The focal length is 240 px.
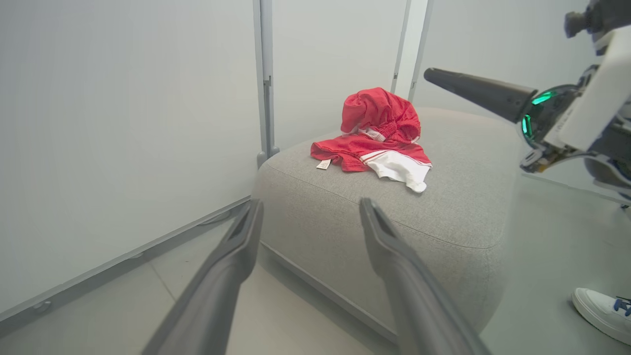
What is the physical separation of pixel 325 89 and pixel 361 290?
90.9 centimetres

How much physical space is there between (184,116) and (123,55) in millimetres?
186

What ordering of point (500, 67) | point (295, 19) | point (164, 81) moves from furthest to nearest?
point (500, 67), point (295, 19), point (164, 81)

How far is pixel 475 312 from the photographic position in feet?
1.188

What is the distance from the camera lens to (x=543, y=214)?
1.038 metres

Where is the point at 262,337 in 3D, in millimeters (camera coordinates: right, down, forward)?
(-129, 348, 551)

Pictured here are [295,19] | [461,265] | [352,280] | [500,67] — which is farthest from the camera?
[500,67]

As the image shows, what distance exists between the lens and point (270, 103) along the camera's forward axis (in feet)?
2.876

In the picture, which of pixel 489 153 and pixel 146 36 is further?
pixel 489 153

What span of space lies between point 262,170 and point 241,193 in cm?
36.0

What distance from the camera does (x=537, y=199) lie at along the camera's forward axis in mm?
1150

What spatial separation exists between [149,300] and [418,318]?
77.1 cm

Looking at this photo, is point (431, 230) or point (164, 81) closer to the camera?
point (431, 230)

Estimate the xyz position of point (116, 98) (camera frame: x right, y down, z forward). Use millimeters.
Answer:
(-452, -203, 518)

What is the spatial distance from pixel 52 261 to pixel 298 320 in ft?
1.954

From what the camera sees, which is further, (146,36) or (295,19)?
(295,19)

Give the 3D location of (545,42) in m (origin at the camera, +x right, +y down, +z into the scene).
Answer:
(0.951, -0.611, 0.944)

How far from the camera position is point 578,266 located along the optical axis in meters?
0.771

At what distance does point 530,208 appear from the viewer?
3.550ft

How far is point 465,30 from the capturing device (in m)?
1.131

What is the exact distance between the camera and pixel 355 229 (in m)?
0.436

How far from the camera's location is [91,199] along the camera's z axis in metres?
0.545

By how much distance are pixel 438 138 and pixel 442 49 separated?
86.4 cm
